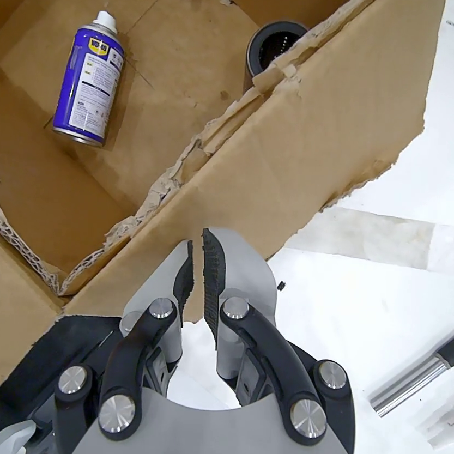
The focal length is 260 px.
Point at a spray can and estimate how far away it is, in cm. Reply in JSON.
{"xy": [89, 83], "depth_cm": 22.6}
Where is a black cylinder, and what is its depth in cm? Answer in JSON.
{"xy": [270, 47], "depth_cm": 18.8}
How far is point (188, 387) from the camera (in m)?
0.295
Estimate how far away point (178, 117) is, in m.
0.260
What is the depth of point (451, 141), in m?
0.242
